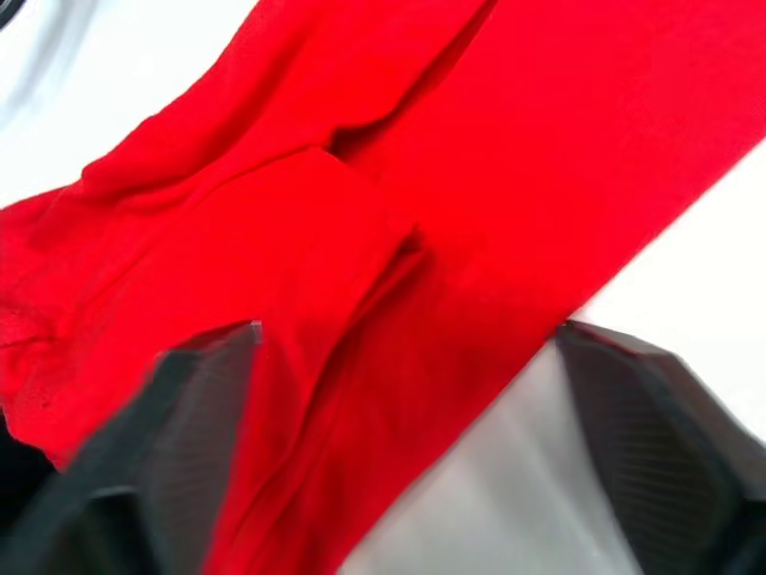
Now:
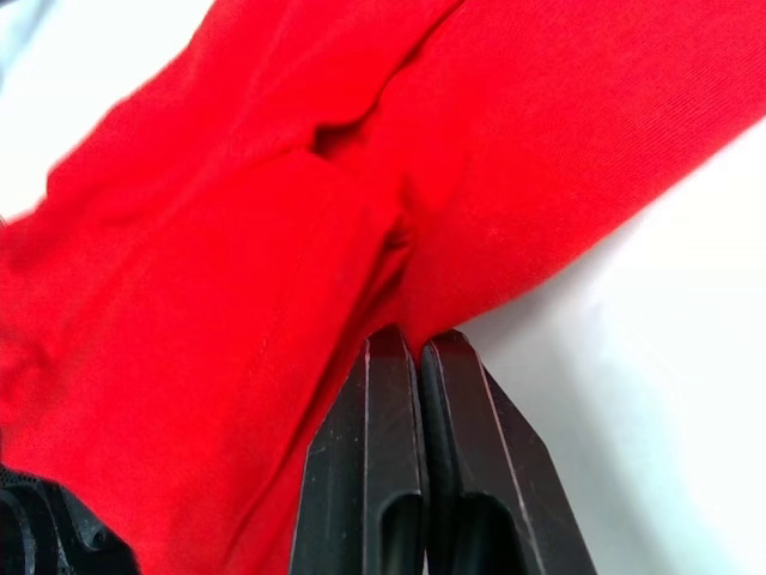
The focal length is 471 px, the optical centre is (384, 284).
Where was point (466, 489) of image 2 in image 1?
on the gripper
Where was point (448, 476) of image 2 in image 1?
on the gripper
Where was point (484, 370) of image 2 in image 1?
on the gripper
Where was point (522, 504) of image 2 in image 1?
on the gripper
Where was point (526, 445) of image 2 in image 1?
on the gripper
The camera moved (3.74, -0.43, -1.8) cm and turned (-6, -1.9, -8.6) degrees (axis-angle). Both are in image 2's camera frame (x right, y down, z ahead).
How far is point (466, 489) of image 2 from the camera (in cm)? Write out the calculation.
Match in image 1: it moves with the camera, so can't triangulate
Estimated depth ≈ 5.7 cm
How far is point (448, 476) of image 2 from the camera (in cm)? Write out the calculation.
Match in image 1: it moves with the camera, so can't triangulate
Estimated depth ≈ 6.0 cm
